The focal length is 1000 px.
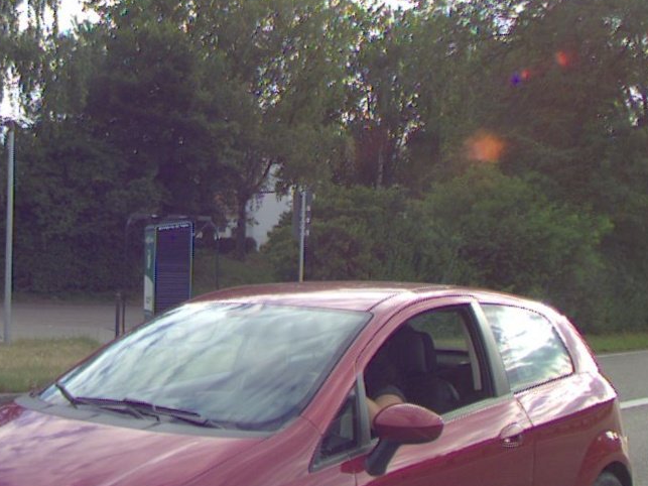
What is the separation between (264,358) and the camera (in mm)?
4967

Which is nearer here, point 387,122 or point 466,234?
point 466,234

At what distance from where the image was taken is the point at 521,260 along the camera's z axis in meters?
28.5

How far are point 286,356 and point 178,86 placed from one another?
3237 cm

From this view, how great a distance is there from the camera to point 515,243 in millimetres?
28401

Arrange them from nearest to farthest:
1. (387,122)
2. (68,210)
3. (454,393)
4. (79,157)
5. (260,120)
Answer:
(454,393), (68,210), (79,157), (260,120), (387,122)

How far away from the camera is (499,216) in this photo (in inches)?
1149

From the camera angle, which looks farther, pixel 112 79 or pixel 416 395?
pixel 112 79

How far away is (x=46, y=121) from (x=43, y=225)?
3.87m

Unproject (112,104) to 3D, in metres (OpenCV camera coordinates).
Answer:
(-7.55, -4.83, 35.53)

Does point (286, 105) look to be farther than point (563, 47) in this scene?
Yes

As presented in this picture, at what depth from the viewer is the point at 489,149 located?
36.8 meters

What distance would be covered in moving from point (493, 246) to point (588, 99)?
25.4 feet

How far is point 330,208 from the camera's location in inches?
988

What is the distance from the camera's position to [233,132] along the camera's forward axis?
36.8 metres

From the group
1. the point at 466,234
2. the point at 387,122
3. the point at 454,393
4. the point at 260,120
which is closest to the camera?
the point at 454,393

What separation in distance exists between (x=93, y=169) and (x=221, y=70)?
673 cm

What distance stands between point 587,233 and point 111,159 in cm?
1548

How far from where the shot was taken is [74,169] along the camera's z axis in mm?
34858

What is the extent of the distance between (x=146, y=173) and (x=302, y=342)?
32823mm

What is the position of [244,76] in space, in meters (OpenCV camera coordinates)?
(-3.54, -6.97, 44.16)

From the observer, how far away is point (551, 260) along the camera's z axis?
28.8 meters

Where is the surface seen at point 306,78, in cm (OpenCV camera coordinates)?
(-88, -685, 4473)
